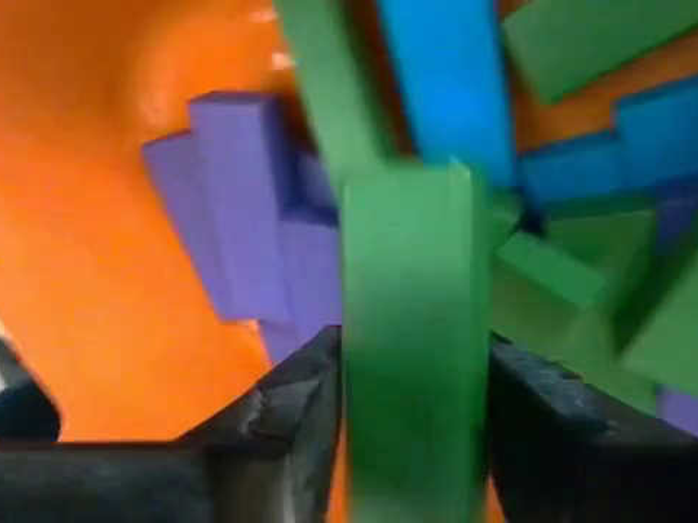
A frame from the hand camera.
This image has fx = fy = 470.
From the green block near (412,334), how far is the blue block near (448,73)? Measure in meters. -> 0.060
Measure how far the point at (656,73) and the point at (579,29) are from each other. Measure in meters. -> 0.022
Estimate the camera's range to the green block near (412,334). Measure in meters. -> 0.082
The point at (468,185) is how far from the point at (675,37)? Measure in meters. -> 0.061
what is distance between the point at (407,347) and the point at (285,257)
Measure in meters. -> 0.083
